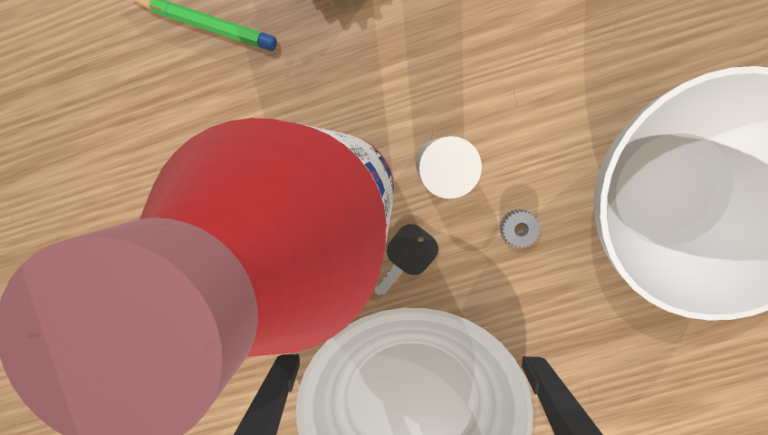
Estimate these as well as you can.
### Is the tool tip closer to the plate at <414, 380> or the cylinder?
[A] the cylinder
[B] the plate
A

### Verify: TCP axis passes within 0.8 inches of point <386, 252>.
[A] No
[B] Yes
B

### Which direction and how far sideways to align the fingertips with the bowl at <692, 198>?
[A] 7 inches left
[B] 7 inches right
B

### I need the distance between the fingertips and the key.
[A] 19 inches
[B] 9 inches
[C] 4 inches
C

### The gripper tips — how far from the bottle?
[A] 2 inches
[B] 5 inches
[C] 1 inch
B

